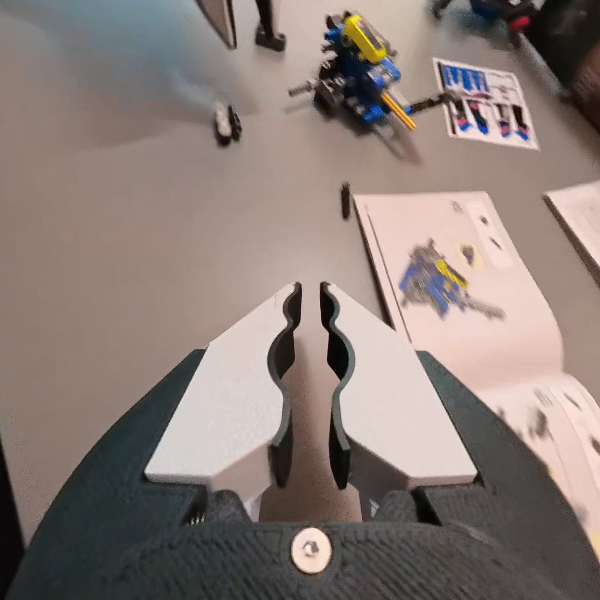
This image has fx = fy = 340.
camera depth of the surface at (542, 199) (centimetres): 25.2
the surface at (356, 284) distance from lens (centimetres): 20.2
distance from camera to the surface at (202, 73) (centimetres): 24.3
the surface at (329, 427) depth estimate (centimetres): 16.7
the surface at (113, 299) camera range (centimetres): 17.6
